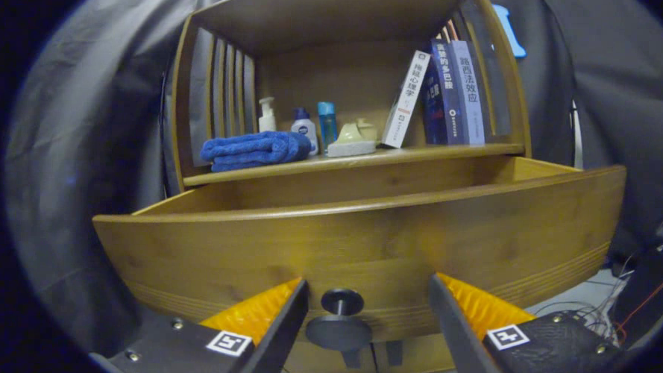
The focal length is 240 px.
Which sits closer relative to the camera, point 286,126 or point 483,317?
point 483,317

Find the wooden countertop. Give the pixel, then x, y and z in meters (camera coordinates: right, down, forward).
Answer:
(438, 152), at (0.145, -0.054, 0.309)

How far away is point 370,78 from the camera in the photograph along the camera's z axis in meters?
0.62

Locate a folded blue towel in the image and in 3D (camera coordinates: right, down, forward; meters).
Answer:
(254, 150), at (-0.128, -0.068, 0.388)

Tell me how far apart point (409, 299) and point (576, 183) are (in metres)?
0.16

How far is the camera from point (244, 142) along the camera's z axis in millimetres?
387

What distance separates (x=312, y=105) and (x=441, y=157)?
460 mm

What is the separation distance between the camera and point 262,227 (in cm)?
14.3

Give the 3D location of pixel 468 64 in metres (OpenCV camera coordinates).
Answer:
(0.262, -0.284, 0.372)

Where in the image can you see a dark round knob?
(341, 317)

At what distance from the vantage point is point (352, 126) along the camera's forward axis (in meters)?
0.41

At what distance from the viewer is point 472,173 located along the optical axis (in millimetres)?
384

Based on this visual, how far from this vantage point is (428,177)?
1.306 feet

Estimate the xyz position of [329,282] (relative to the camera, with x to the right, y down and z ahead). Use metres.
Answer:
(-0.003, 0.071, 0.148)

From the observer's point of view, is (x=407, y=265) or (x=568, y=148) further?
(x=568, y=148)

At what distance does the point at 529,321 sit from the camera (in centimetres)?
5.8

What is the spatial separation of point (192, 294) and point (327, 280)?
0.13 metres

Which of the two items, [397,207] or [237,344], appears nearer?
[237,344]

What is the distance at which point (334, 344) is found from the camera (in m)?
0.12

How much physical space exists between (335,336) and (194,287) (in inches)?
5.09
